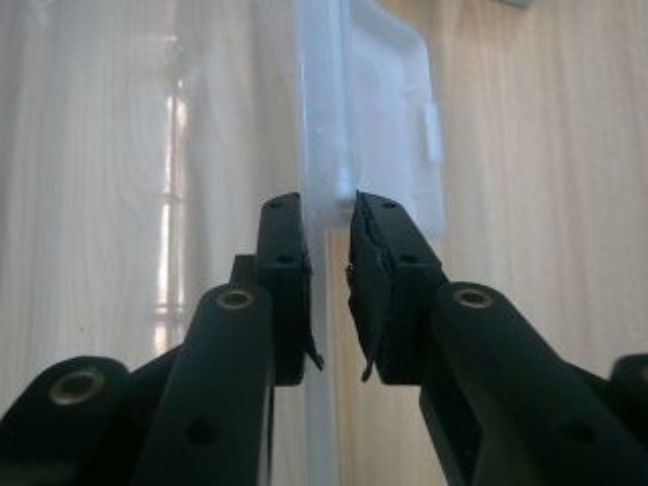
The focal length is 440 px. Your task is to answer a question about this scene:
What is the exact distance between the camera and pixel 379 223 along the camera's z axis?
9.7cm

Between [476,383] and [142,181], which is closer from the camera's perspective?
[476,383]

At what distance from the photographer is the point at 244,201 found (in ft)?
0.66

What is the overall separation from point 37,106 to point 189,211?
0.10 meters

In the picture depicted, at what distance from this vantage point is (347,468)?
180 millimetres

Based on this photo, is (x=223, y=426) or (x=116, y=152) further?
(x=116, y=152)

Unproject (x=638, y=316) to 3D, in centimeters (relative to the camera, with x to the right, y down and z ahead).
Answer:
(12.4, 2.9, 17.9)

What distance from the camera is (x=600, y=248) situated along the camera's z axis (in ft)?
0.60

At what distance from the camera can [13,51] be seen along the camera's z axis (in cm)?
22.8

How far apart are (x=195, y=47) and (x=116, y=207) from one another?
0.09 m

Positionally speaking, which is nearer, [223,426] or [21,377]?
[223,426]

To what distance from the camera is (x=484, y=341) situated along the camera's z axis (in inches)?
2.71

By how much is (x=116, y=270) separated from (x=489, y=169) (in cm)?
17.5

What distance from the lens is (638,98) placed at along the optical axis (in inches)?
7.57

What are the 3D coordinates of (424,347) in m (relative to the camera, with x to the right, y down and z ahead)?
(0.019, 0.020, 0.087)

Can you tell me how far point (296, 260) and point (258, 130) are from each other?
0.14 m

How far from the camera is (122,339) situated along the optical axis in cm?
19.7

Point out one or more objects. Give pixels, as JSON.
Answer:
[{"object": "white latch", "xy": [391, 120]}]
